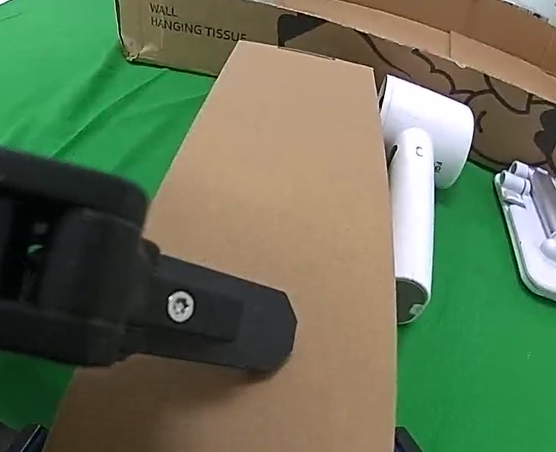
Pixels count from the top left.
Operator: Say which is more distant from the camera: point (225, 181) or point (58, 67).
Robot: point (58, 67)
Operator: Not the pixel distance, the real one: how far is point (225, 181) from point (513, 264)? Measure in centimeters. Just the number.
Robot: 17.8
Operator: Tell me how far it is between point (202, 439) and point (99, 420). Measure in centimeters. Just the number.
Robot: 2.4
Operator: Of point (513, 264) and point (260, 445), which sits deeper in the scene?
Robot: point (513, 264)
Operator: Range to point (248, 131)? Measure in centimeters. Just the number.
Robot: 18.5
